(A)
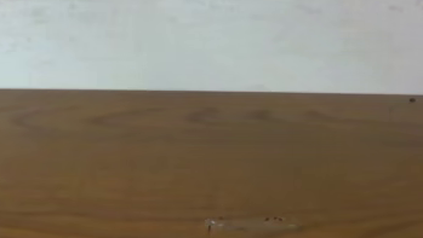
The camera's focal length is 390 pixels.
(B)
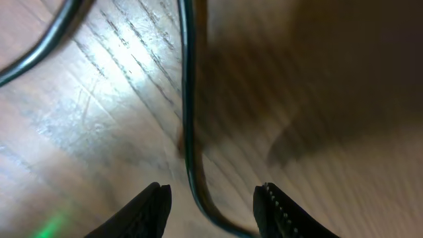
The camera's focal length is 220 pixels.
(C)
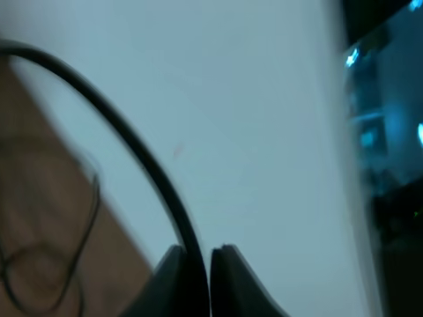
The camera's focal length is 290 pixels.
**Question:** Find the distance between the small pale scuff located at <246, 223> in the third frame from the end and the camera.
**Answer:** 14.1 inches

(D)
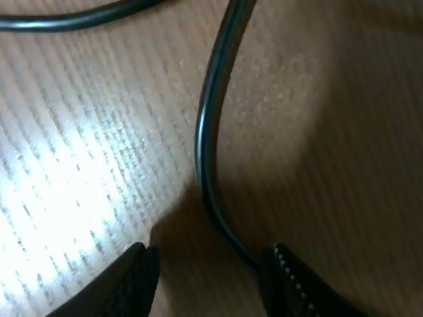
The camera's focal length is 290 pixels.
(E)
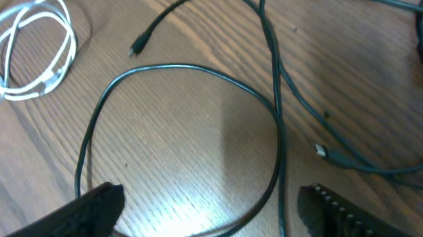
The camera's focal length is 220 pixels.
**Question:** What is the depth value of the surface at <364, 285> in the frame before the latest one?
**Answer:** 4.1 inches

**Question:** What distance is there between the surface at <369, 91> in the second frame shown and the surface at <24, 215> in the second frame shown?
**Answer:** 7.9 inches

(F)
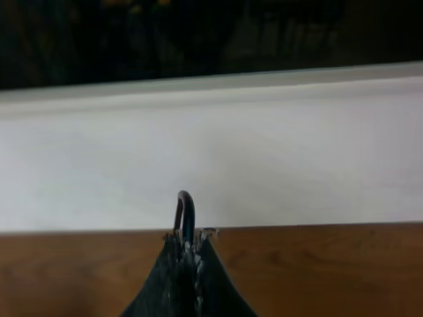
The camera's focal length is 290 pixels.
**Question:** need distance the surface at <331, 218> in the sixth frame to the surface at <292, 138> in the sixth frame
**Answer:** 11.2 inches

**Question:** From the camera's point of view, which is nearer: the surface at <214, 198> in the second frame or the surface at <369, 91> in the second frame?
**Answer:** the surface at <369, 91> in the second frame

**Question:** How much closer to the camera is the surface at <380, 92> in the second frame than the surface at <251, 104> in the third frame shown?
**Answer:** 10.9 inches

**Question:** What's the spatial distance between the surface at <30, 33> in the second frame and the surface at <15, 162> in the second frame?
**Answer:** 2.8 inches

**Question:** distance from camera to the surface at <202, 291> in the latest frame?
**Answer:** 2.4 inches

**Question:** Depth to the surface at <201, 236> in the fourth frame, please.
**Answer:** 3.9 inches

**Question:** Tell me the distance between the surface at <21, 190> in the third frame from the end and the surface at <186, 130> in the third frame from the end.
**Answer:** 2.4 inches

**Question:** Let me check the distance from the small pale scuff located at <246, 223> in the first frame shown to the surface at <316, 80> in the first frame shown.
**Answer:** 13.2 inches

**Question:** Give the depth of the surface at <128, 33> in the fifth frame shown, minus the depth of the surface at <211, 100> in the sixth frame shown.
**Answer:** -9.3 inches

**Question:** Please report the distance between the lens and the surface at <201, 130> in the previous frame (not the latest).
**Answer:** 8.1 inches

